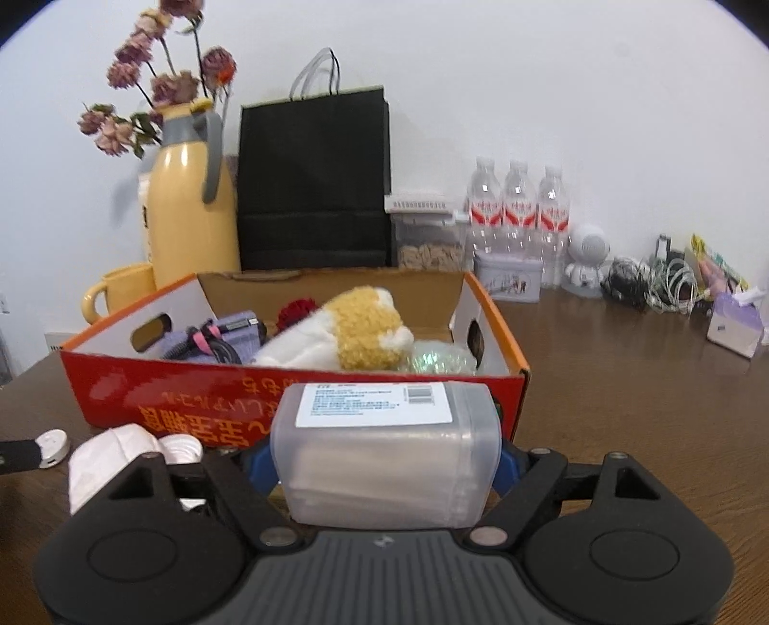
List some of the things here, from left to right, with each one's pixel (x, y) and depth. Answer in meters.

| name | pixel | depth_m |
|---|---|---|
| red cardboard box | [117, 375] | 0.187 |
| yellow mug | [121, 287] | 0.417 |
| dried pink flower | [167, 90] | 0.358 |
| yellow thermos jug | [192, 219] | 0.406 |
| dried pink flower | [219, 67] | 0.366 |
| purple tissue box | [245, 341] | 0.279 |
| black paper bag | [313, 183] | 0.510 |
| yellow and white plush toy | [361, 329] | 0.212 |
| plastic water bottle | [484, 206] | 0.553 |
| plastic water bottle | [519, 203] | 0.546 |
| plastic water bottle | [553, 202] | 0.536 |

